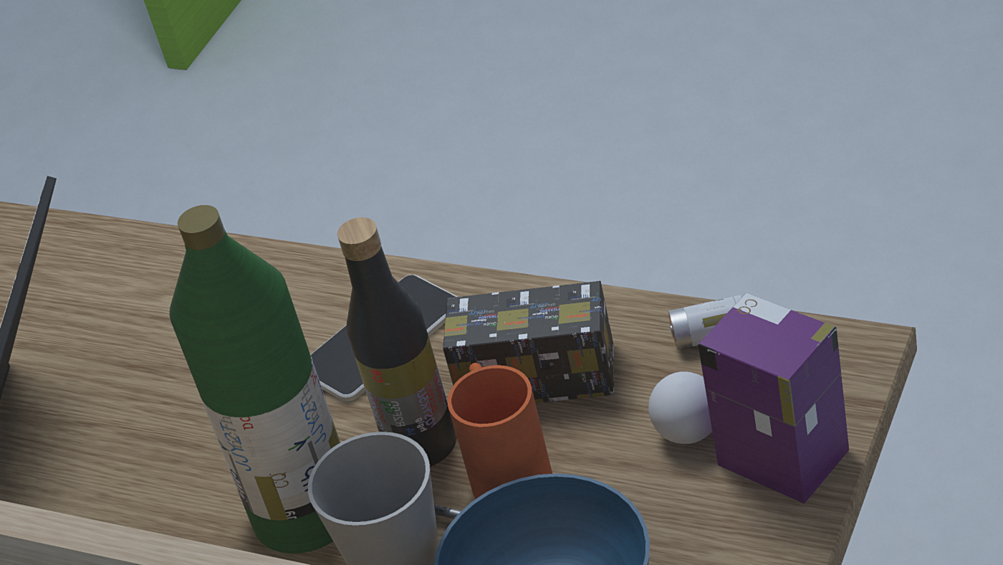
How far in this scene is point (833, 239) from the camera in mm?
2815

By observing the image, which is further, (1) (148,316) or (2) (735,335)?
(1) (148,316)

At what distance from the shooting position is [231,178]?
124.61 inches

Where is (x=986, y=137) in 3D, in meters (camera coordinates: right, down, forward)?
(0.684, -0.204, 2.914)

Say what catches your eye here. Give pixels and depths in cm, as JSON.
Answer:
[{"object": "ball", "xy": [680, 408], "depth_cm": 160.0}, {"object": "bottle", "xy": [393, 347], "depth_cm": 158.2}]

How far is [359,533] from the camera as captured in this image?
1.50 meters

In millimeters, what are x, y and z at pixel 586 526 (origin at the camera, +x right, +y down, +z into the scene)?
(64, 184, 1564)

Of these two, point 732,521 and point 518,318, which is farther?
point 518,318

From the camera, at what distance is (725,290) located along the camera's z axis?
9.115 feet

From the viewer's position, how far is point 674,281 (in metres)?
2.81

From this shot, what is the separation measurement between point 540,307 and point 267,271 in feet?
0.90

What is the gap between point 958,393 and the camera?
2.56 m

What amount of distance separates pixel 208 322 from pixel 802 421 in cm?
43.9

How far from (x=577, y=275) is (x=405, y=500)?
4.248ft

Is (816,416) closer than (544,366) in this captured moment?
Yes

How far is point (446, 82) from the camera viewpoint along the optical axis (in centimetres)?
325.0

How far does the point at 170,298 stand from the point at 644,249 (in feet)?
3.62

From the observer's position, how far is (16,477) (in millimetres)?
1750
